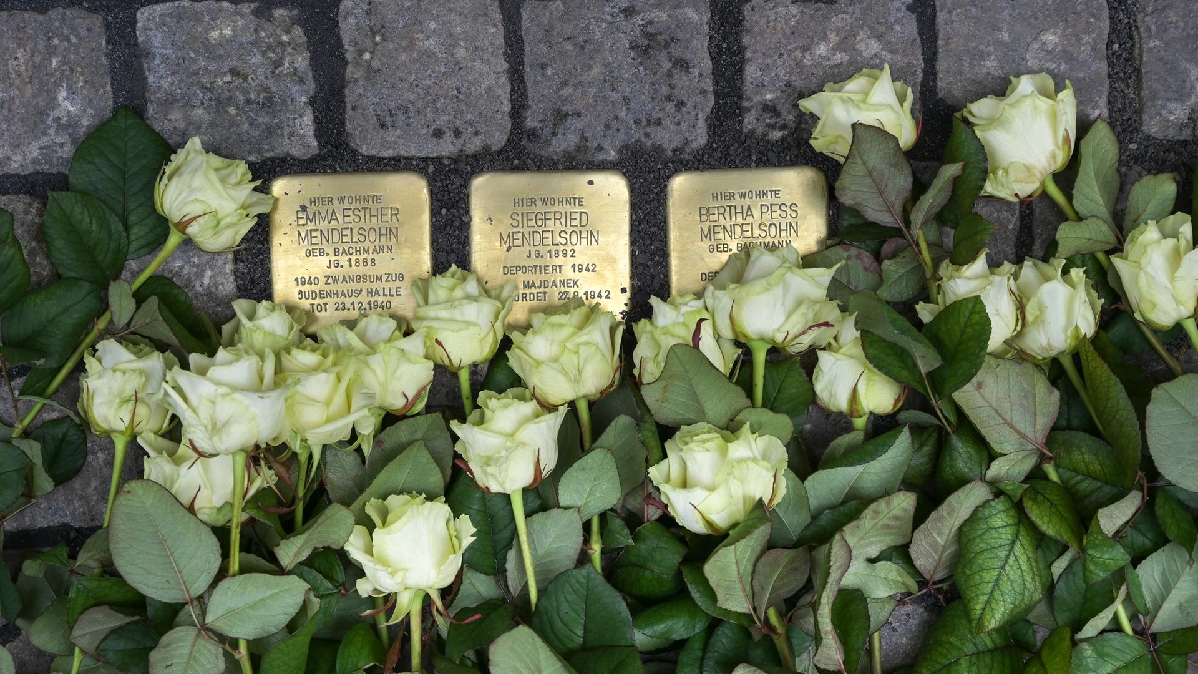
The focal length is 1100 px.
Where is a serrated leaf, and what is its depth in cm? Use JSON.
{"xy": [998, 565], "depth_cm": 62.3}
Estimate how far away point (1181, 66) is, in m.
0.677
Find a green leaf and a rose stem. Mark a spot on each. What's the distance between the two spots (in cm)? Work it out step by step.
Green leaf: at (125, 175), depth ≈ 66.6 cm
Rose stem: at (96, 332), depth ≈ 66.5 cm
Gap in the image plane ≈ 9.7 cm
Depth gap = 66.6 − 66.5 = 0.1 cm
Straight-line distance = √(gap in the image plane² + depth gap²) = √(9.7² + 0.1²) = 9.7 cm
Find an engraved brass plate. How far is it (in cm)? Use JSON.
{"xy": [349, 243], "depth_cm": 68.1}
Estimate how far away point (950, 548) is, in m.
0.638
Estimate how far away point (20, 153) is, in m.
0.677
